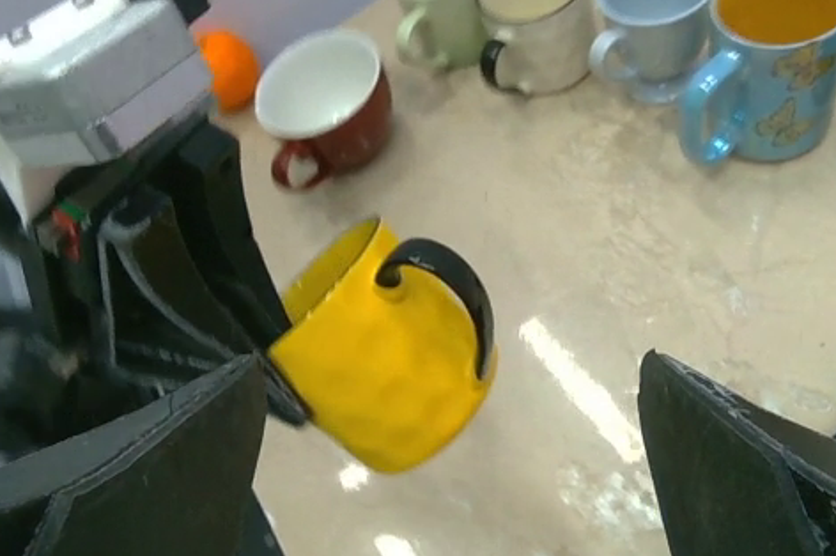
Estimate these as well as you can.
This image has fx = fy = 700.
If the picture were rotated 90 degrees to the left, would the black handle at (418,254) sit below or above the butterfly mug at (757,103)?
below
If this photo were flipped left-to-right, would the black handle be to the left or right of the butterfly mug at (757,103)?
right
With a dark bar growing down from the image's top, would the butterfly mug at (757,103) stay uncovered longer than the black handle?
no
